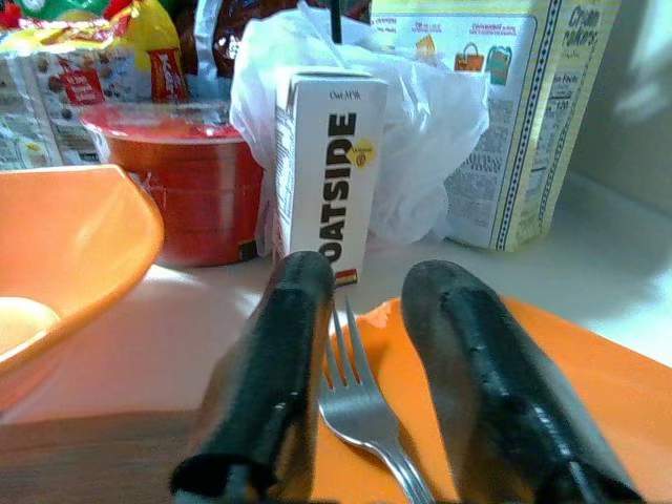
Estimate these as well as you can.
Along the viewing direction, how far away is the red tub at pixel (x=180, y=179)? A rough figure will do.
234 millimeters
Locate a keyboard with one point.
I don't see a keyboard.
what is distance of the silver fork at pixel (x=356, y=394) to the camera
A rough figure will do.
165 millimeters
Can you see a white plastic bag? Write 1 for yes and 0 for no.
1
